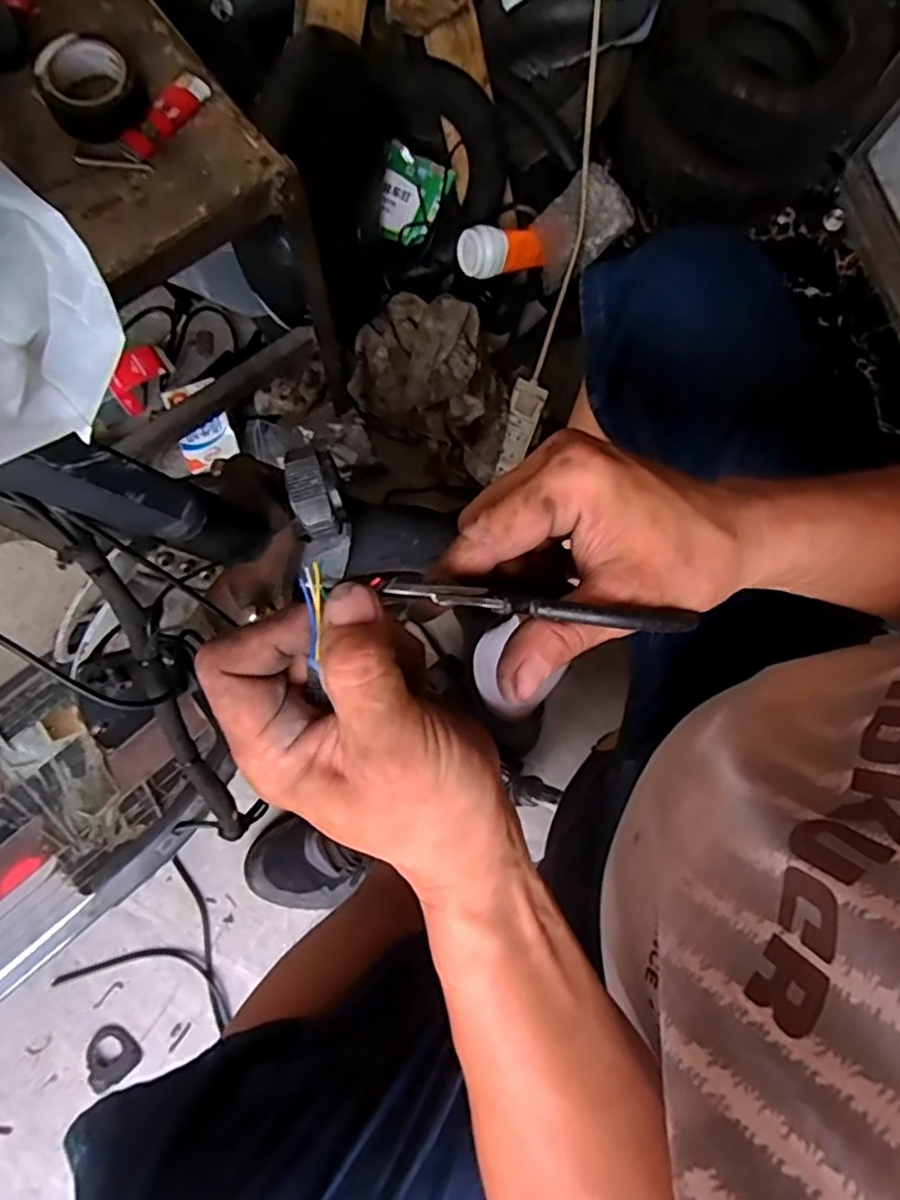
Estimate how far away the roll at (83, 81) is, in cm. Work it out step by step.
Endpoints: (55, 37), (121, 135)
Real span ~ 8.2 cm
Span in pixels = sqrt((121 - 55)**2 + (135 - 37)**2) = 118 px
Focal length ~ 660 px
Distance = focal length * real span / span in pixels = 660 * 8.2 / 118 = 45.9 cm
